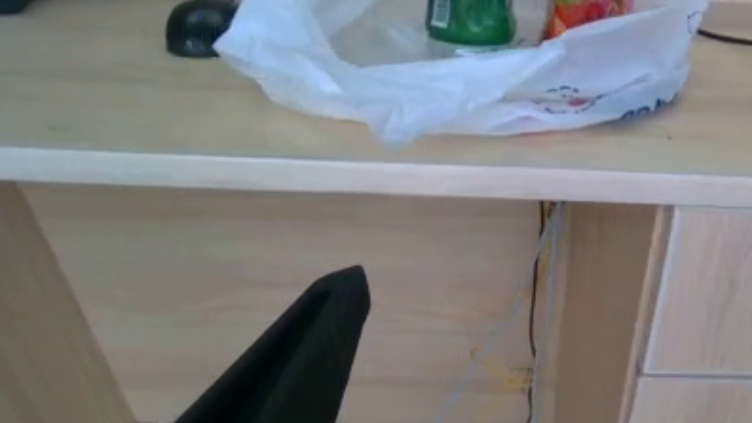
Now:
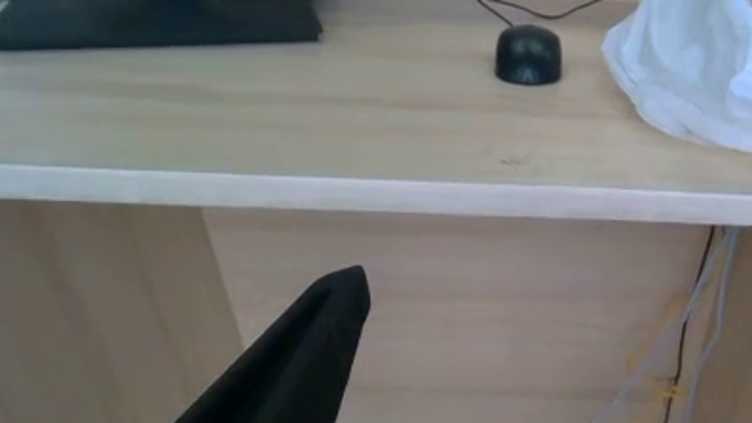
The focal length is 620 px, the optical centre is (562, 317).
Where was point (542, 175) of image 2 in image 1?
[75, 136]
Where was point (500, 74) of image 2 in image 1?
[170, 47]
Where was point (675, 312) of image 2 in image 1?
[520, 300]
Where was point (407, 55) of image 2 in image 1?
[101, 29]
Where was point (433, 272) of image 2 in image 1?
[270, 257]
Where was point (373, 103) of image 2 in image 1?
out of view
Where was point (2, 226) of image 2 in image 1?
out of view
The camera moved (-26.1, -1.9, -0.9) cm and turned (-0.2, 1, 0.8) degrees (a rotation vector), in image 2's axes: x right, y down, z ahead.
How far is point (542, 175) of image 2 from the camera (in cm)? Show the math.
Match in image 1: (75, 136)
Lens distortion: small
With the camera's turn undone = (75, 136) rotated by (0.2, -1, -0.8) degrees = (54, 138)
Parallax in x = 54 − 542 = -488 px
Pixels from centre = 54 − 562 = -508 px
Depth = (focal length × move right − pixels from centre × move ahead) ÷ parallax = (620 × (-26.1) − (-508) × (-0.9)) ÷ (-488) = (-16182 − 457.2) ÷ (-488) = -16639.2 ÷ (-488) = 34.1 cm
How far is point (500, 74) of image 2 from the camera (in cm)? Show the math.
Match in image 1: (170, 47)
Lens distortion: small
With the camera's turn undone = (170, 47) rotated by (0.2, -1, -0.8) degrees = (150, 47)
Parallax in x = 150 − 500 = -350 px
Pixels from centre = 150 − 562 = -412 px
Depth = (focal length × move right − pixels from centre × move ahead) ÷ parallax = (620 × (-26.1) − (-412) × (-0.9)) ÷ (-350) = (-16182 − 370.8) ÷ (-350) = -16552.8 ÷ (-350) = 47.3 cm
